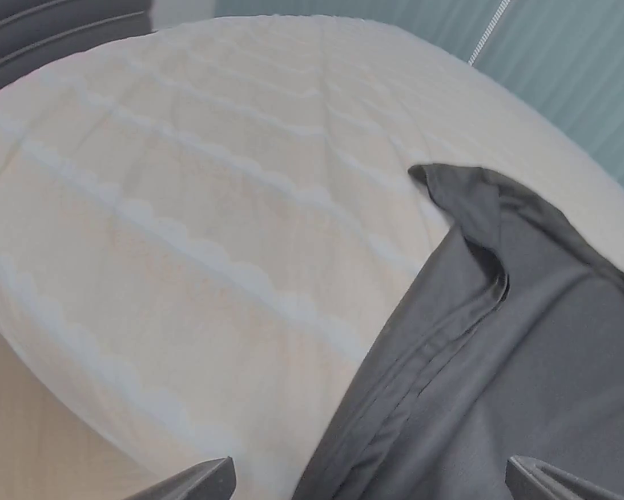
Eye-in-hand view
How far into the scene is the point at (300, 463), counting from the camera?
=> Roughly 10.7 cm.
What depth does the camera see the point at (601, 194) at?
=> I'd estimate 56.0 cm.
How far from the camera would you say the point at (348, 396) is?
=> About 12.4 cm.
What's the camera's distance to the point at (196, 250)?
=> Around 16.4 cm.
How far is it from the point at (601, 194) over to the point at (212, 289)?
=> Best guess: 91.2 cm.
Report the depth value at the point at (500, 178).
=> Depth: 30.1 cm.
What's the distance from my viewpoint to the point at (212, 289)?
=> I'd say 15.1 cm.
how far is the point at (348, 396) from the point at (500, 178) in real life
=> Roughly 30.8 cm in a straight line.
